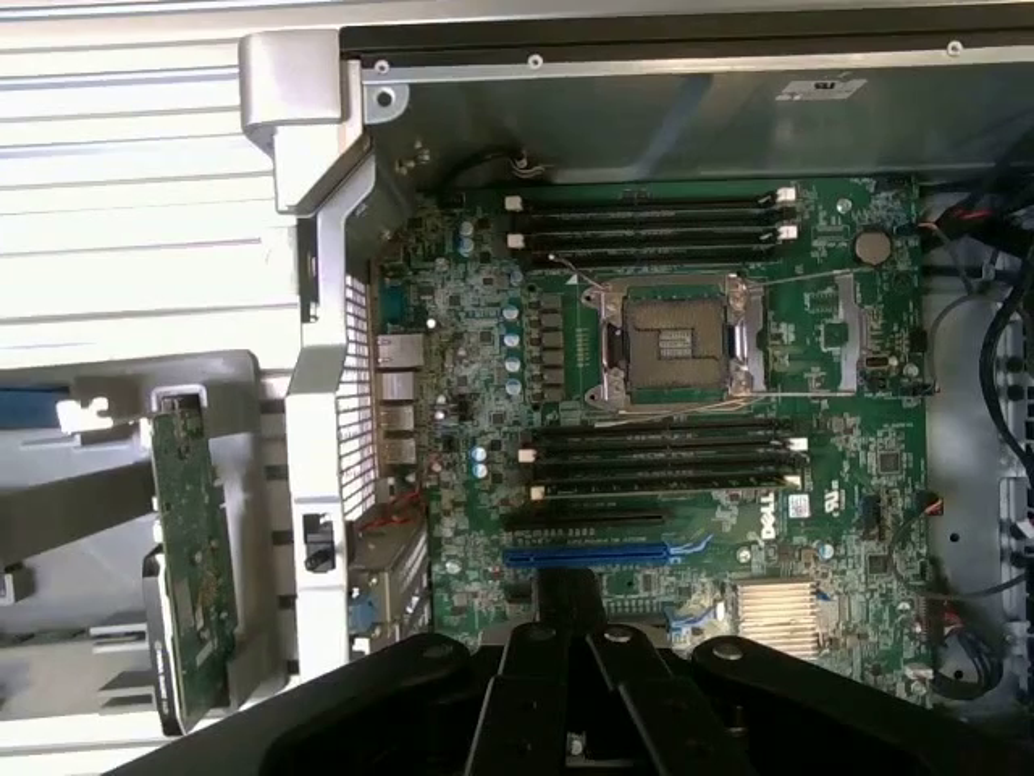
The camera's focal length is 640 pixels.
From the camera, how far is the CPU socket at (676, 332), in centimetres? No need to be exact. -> 35 cm
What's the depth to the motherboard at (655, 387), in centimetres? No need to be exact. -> 35 cm
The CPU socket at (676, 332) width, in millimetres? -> 85 mm
